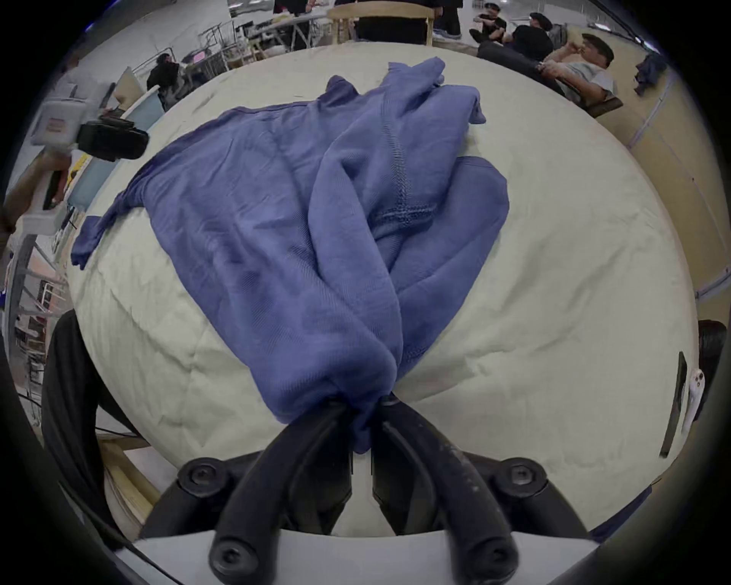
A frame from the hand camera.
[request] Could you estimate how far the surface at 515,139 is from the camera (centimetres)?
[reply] 15.8
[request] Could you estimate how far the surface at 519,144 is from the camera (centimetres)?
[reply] 15.5
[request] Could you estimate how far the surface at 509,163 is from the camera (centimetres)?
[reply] 14.3
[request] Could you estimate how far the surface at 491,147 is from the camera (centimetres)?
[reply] 15.0
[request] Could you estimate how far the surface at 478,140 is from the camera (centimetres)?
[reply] 15.5
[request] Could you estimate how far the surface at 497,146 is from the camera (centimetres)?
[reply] 15.2
